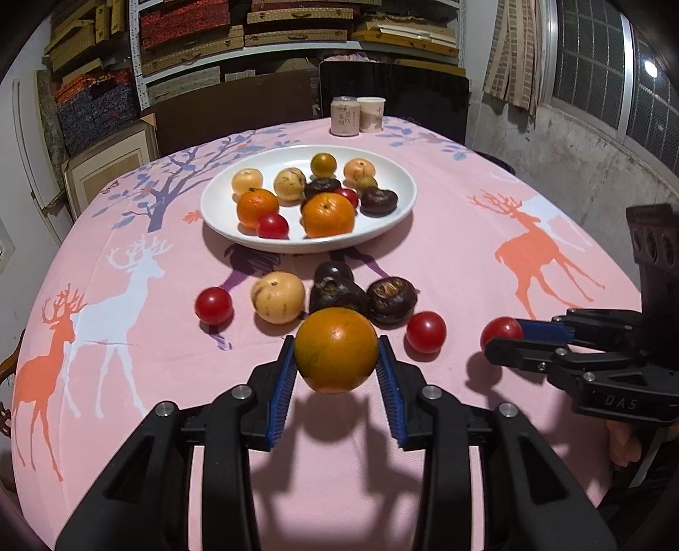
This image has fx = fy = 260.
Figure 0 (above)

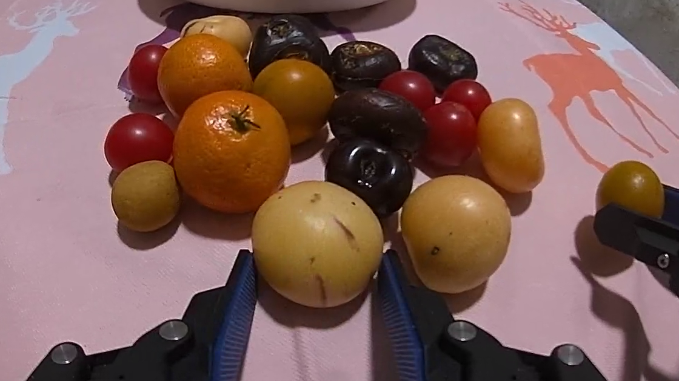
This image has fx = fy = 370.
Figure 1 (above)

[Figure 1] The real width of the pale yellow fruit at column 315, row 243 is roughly 42 mm.
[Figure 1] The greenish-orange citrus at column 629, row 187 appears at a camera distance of 117 mm.
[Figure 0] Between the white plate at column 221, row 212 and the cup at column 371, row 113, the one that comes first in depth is the white plate.
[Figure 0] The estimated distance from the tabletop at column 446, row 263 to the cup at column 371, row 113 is 457 mm.
